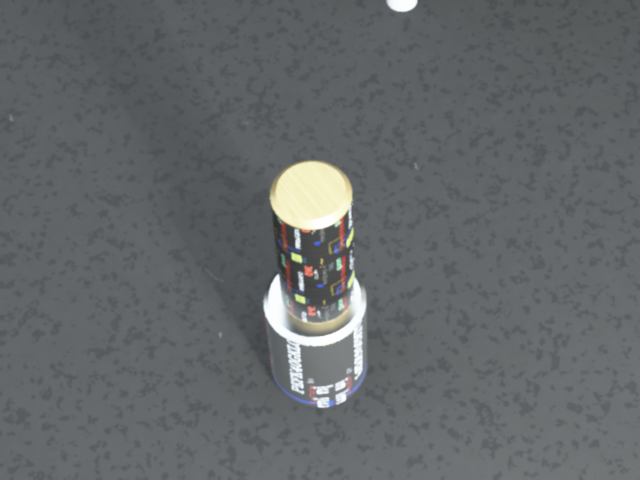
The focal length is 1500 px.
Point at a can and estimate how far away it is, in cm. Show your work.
Location: (314, 240)
Opposite edges: (275, 245), (352, 239)
Size in pixels = sqrt((352 - 275)^2 + (245 - 239)^2) = 77 px
Actual size ≈ 5.1 cm
Distance = focal length * actual size / size in pixels = 1500 * 5.1 / 77 = 99.4 cm
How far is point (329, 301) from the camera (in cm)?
104.1
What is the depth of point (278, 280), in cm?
108.9
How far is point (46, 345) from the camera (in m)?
1.192
